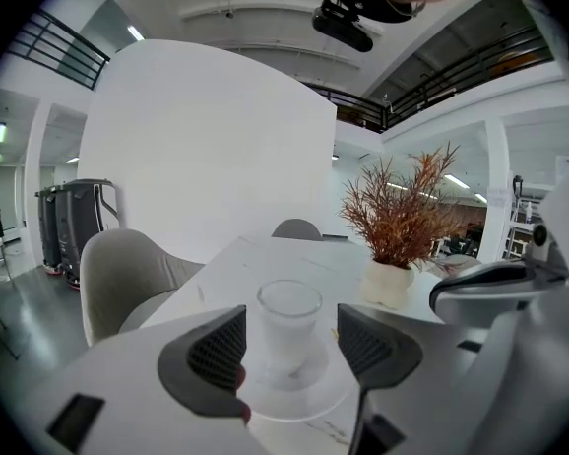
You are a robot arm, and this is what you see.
**Distance of the surface at [227, 298] from the lens?**
Around 0.8 ft

**Report the depth value at the surface at [181, 153].**
Around 4.3 ft

**Has the surface at [333, 329] got more than 1 ft of space between it and the camera?**
No

**Tell me if the surface at [320, 254] is farther away than the surface at [245, 181].**
No

**Camera distance of the surface at [300, 161]?**
Around 4.5 ft

**How far does the camera sit from the surface at [326, 166]?**
Around 4.5 ft

**How far is the surface at [320, 254] to the surface at [227, 298]?**
Around 1.1 ft

**What's the length of the vector from the surface at [333, 329] to the surface at [300, 161]?**
Around 4.7 ft

